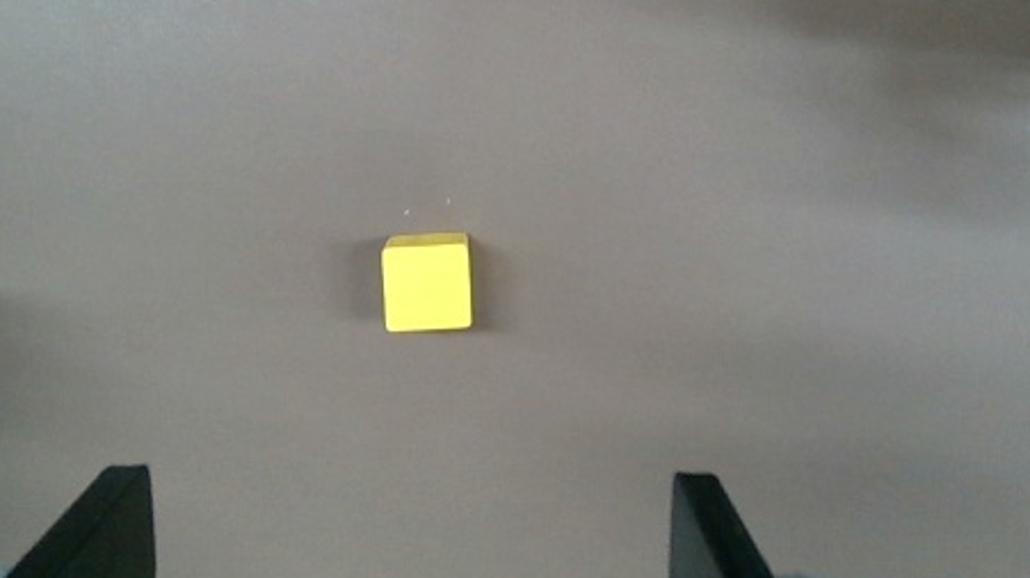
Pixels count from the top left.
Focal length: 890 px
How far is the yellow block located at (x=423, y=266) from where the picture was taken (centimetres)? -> 51 cm
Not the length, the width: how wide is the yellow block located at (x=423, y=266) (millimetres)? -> 48 mm
